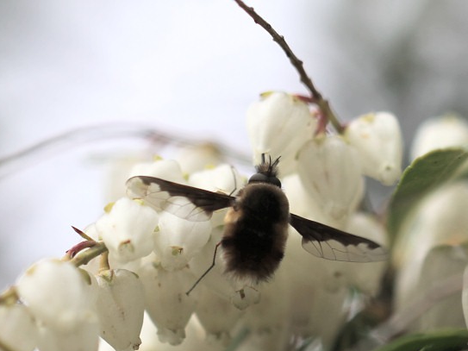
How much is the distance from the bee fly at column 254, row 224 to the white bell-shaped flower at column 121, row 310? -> 0.6 inches
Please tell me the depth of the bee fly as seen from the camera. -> 4.8 inches
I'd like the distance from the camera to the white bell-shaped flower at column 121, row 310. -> 4.6 inches
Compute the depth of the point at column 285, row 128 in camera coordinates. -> 5.0 inches
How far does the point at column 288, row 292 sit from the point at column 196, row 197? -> 0.7 inches
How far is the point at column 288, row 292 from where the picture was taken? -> 5.2 inches
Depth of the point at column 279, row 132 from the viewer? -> 5.0 inches
